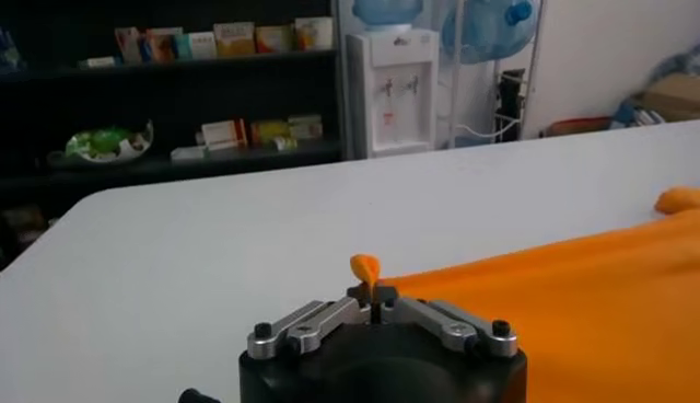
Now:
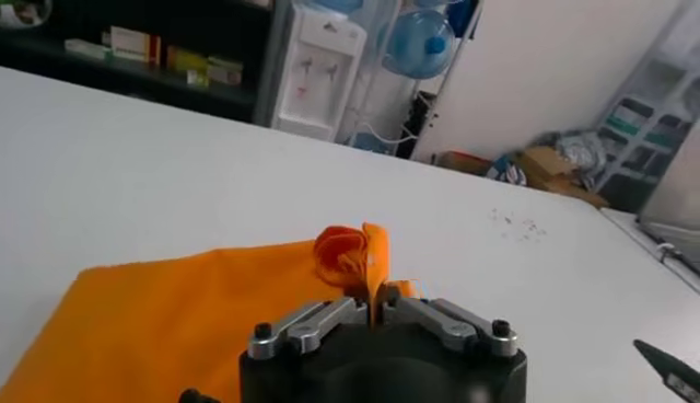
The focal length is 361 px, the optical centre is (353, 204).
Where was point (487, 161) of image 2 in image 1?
[602, 118]
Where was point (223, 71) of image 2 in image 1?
[305, 127]
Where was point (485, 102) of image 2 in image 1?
[578, 55]
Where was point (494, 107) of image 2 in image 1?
[591, 57]
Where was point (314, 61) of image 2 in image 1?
[393, 82]
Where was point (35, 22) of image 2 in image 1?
[144, 147]
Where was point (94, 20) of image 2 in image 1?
[188, 125]
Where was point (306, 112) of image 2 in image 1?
[398, 136]
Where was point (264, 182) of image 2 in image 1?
[488, 211]
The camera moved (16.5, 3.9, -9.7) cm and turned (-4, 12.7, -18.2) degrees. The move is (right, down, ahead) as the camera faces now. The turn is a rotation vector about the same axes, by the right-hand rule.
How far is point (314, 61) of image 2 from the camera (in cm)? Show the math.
Same point in image 1: (393, 82)
Lens distortion: small
With the camera's turn undone = (393, 82) rotated by (4, -12.7, 18.2) degrees = (355, 62)
Shift in x = 355 - 314 = 41 px
Pixels from centre = 355 - 353 = 2 px
Depth = (focal length * move right - pixels from centre * move ahead) / shift = (361 * 16.5 - 2 * (-9.7)) / 41 = (5956.5 - (-19.4)) / 41 = 5975.9 / 41 = 145.8 cm
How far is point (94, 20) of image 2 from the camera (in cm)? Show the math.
Same point in image 1: (188, 125)
Lens distortion: small
With the camera's turn undone = (188, 125) rotated by (4, -12.7, 18.2) degrees = (119, 16)
Shift in x = 119 - 94 = 25 px
Pixels from centre = 119 - 353 = -234 px
Depth = (focal length * move right - pixels from centre * move ahead) / shift = (361 * 16.5 - (-234) * (-9.7)) / 25 = (5956.5 - 2269.8) / 25 = 3686.7 / 25 = 147.5 cm
